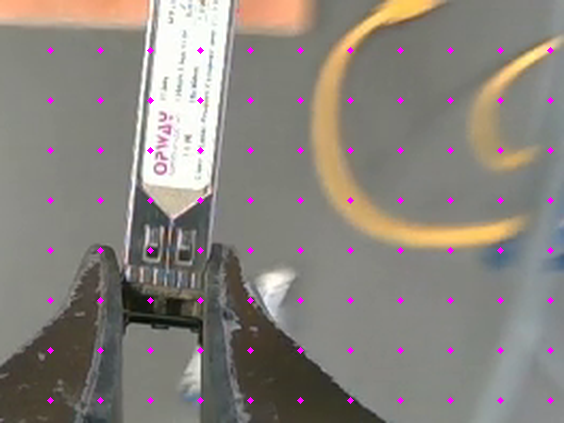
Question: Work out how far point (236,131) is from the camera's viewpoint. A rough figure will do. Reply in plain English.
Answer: 44 cm, roughly.

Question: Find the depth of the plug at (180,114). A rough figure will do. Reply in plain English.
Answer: I'd say 13 cm.

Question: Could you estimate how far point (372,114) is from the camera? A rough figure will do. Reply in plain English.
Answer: 44 cm, roughly.

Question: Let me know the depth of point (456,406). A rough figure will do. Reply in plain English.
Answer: 43 cm or so.

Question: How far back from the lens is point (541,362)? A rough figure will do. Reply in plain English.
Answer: 44 cm, roughly.

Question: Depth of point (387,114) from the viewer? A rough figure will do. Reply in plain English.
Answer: Close to 45 cm.

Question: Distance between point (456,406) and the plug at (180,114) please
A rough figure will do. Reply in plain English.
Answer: It's about 34 cm.

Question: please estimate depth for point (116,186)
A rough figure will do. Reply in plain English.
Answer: Around 43 cm.

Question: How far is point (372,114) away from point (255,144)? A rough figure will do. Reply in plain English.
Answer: Just about 6 cm.

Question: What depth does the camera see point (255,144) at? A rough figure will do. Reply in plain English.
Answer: About 44 cm.

